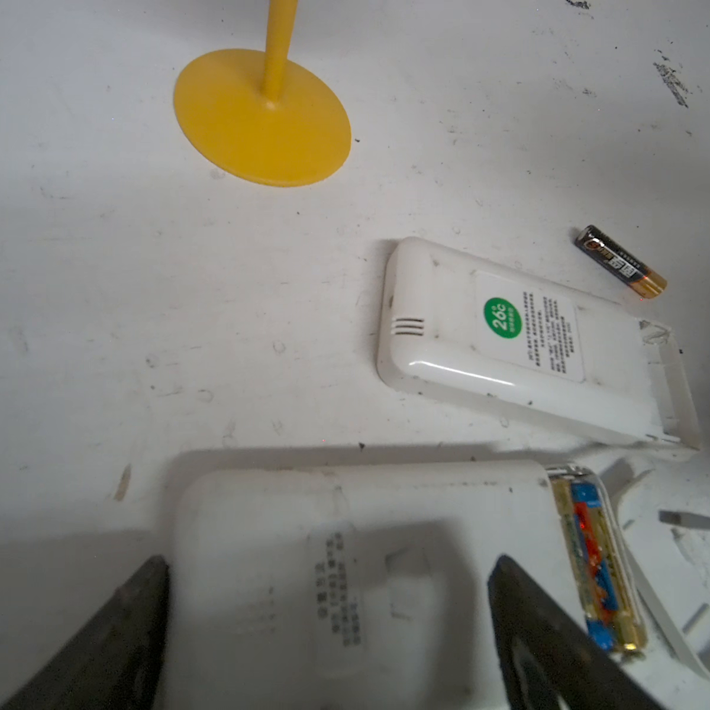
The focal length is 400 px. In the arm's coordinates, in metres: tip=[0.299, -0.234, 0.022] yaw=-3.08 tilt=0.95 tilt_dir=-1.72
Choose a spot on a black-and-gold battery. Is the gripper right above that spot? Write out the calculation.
Black-and-gold battery: pixel (623, 264)
Where the gripper would land: (324, 576)
Offset right in the picture: about 0.146 m
Offset up in the picture: about 0.116 m
Picture right, in the arm's axes = (cos(yaw), sin(yaw)) = (cos(-3.08), sin(-3.08)) = (-0.998, -0.062)
Picture up, in the arm's axes = (-sin(yaw), cos(yaw)) = (0.062, -0.998)
Move = offset right * picture right + offset up * picture up = 0.146 * (-0.998, -0.062) + 0.116 * (0.062, -0.998) = (-0.139, -0.125) m
Goal = tip + move = (0.299, -0.234) + (-0.139, -0.125) = (0.160, -0.359) m
Length of the move = sqrt((-0.139)^2 + (-0.125)^2) = 0.187 m
Lined up (within 0.02 m)? 0.187 >= 0.02, so no
